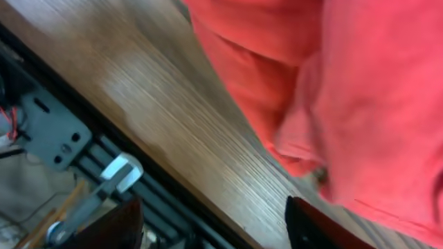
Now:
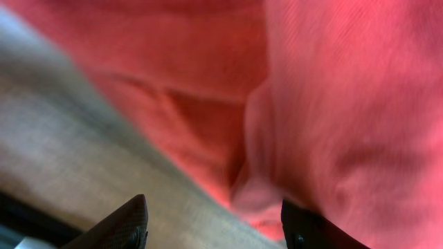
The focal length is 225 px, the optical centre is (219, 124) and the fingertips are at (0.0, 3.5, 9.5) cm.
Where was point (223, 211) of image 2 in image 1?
[263, 147]
